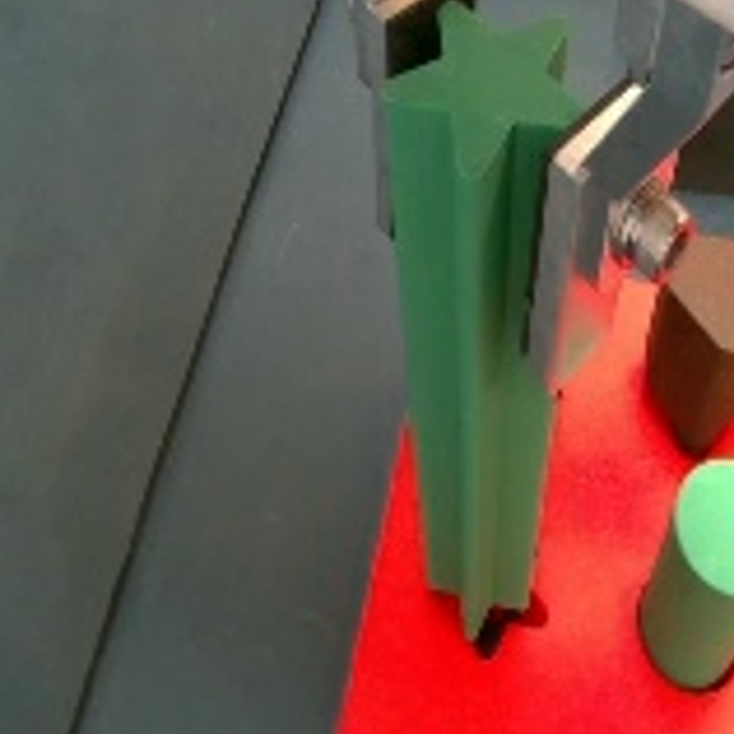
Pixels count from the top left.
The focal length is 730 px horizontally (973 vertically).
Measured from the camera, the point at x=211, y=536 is 323 mm away.
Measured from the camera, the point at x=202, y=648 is 300 mm away.
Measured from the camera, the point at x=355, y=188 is 416 mm away.
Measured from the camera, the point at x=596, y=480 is 258 mm away.
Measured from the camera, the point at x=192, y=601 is 310 mm away.
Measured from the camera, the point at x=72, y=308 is 328 mm away.
